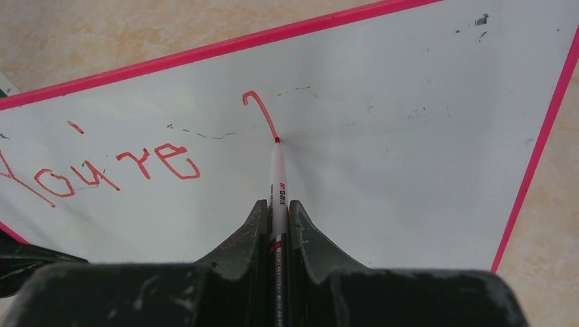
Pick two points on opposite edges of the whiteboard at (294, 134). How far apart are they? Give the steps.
Physical size ≈ 34.9 cm
Edge pixels: (5, 134), (546, 134)
Size in the image = 546 − 5 = 541 px
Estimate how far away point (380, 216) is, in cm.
23.8
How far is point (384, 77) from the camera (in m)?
0.17
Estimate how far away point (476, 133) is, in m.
0.19
